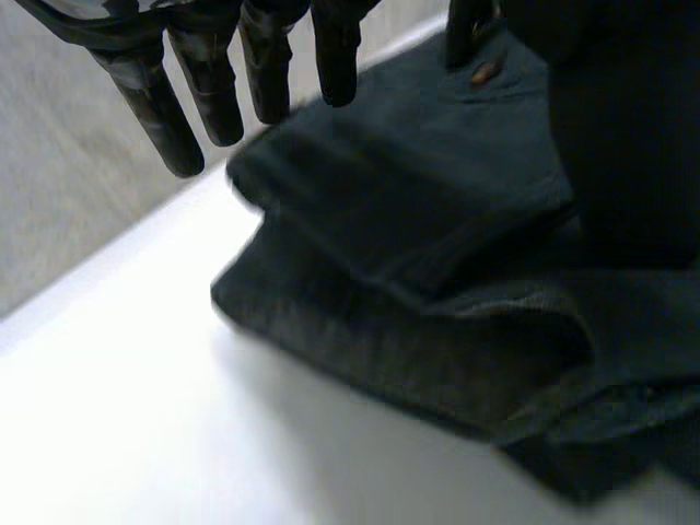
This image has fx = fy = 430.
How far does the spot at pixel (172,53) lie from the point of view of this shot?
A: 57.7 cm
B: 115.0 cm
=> A
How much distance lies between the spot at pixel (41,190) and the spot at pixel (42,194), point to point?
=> 0.4 cm
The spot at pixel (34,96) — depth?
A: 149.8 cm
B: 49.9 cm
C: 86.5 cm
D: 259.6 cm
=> B
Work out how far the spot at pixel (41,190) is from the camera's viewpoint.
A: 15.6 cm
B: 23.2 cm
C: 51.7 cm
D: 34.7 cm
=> C
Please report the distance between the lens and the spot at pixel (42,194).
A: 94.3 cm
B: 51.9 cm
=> B
